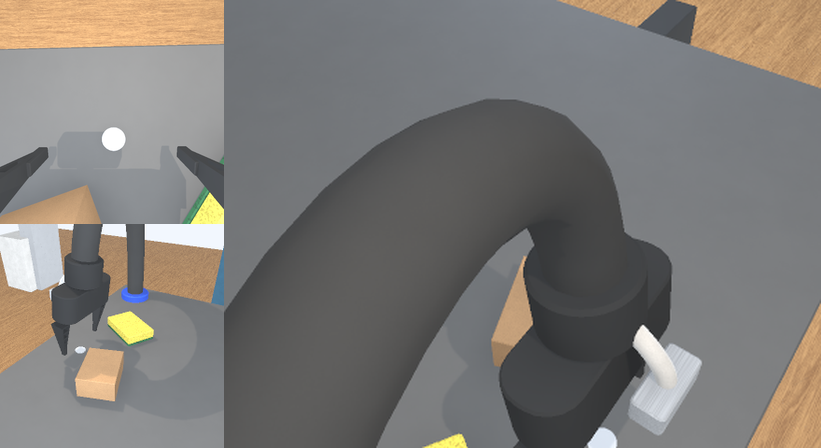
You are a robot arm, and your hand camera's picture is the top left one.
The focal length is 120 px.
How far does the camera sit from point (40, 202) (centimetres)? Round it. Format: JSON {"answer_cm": 14}
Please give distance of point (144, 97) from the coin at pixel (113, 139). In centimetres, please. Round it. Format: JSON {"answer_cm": 6}
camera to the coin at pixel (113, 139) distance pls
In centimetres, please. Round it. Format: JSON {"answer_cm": 13}
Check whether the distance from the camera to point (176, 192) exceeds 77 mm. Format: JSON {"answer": true}
